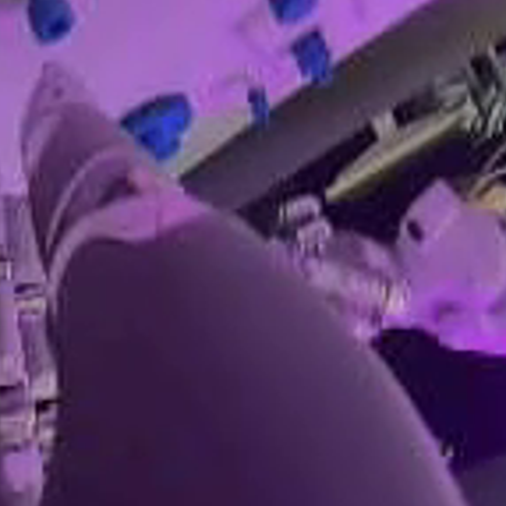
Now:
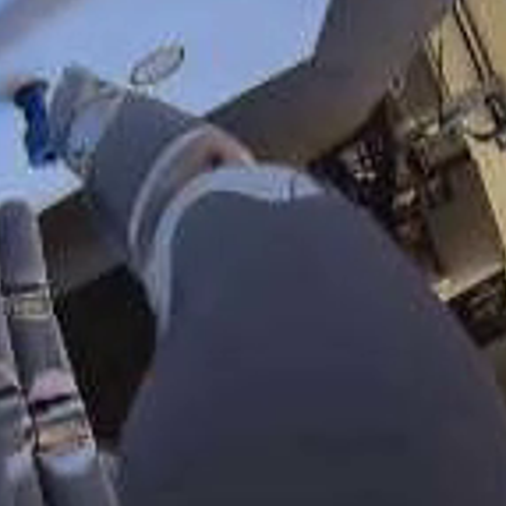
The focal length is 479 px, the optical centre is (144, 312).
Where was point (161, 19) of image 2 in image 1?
out of view
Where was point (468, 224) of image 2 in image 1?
out of view
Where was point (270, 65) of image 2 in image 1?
out of view
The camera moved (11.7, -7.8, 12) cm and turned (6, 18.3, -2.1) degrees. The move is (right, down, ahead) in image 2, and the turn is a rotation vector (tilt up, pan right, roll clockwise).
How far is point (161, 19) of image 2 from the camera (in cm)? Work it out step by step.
Same point in image 1: out of view, so can't triangulate
Depth by eye ≈ 14.6 cm
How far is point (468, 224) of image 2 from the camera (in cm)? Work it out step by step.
Same point in image 1: out of view, so can't triangulate
Depth by eye ≈ 127.9 cm
